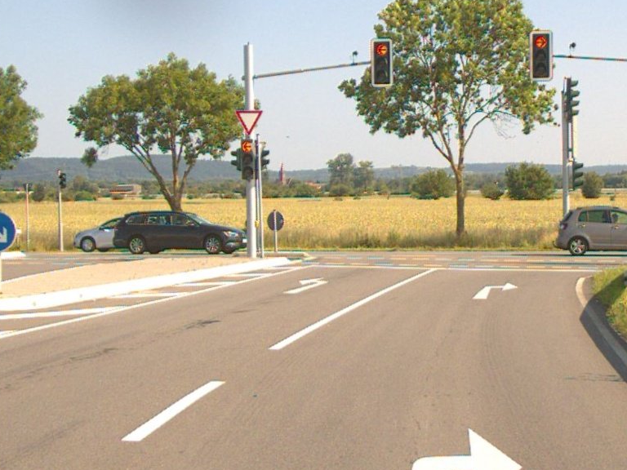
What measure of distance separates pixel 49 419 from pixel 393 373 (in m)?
4.01

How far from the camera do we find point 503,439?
29.1 ft

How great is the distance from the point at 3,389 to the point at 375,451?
4067 mm

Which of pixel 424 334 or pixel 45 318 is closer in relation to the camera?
pixel 424 334

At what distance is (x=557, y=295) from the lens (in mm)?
24672

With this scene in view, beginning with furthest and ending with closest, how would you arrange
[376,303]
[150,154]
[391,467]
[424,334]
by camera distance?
1. [150,154]
2. [376,303]
3. [424,334]
4. [391,467]

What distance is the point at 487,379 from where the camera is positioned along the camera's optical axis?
12.1m

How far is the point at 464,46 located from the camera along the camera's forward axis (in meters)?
60.3

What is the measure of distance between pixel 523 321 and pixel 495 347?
12.6 feet

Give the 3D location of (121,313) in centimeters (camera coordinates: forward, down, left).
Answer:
(1984, 111, 285)

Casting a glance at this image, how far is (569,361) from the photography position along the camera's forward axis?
1377cm

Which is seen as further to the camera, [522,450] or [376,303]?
[376,303]

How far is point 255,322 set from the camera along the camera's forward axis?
1831 centimetres

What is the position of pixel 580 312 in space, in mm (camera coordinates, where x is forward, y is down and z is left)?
(20659, 1171, -4221)

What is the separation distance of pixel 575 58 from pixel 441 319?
62.7 feet

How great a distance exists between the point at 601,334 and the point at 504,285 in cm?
1033

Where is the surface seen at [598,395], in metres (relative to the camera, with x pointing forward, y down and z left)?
(11.05, 1.29, -2.41)

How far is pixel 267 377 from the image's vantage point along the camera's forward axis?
1201 cm

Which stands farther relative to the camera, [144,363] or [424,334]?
[424,334]

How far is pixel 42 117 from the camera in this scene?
73.6m

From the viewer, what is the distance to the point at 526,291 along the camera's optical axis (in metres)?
25.8

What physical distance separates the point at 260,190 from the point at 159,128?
31740 millimetres

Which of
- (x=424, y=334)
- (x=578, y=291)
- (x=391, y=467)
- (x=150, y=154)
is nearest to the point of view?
(x=391, y=467)
